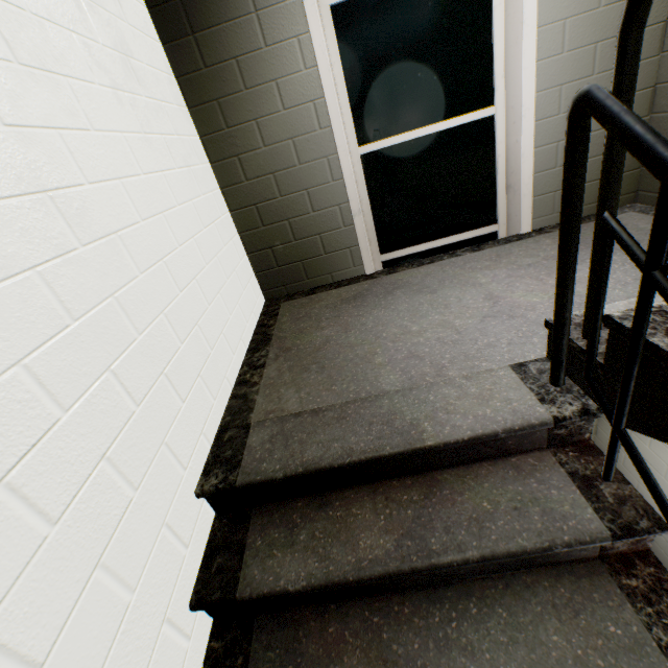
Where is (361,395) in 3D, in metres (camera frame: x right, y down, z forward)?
(0.13, 0.28, 1.52)

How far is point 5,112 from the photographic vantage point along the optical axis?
90cm

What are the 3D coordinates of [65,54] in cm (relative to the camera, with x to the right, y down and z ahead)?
(-95, -99, 118)

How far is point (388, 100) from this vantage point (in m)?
2.36

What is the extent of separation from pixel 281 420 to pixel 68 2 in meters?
1.84

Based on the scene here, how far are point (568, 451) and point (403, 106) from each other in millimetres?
2375

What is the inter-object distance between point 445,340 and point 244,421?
1.06 m

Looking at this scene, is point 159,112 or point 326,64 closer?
point 159,112

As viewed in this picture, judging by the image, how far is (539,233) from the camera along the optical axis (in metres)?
2.55

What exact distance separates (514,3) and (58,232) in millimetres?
2760

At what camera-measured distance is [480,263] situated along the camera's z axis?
2.37 m

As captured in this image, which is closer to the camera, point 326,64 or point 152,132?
point 152,132

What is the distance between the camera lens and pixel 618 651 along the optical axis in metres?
0.90

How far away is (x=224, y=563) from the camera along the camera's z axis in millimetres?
1206

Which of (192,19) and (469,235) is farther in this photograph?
(469,235)

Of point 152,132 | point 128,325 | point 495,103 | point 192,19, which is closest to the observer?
point 128,325

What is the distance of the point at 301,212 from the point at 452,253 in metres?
1.24

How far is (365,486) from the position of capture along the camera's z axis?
132 cm

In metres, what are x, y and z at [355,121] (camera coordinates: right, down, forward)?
(0.15, -1.53, 2.41)

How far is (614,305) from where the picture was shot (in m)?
1.31

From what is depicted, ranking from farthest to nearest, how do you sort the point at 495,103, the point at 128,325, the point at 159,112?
the point at 495,103 > the point at 159,112 > the point at 128,325

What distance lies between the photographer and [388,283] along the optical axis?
2.49 metres

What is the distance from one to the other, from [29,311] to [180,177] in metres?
1.29
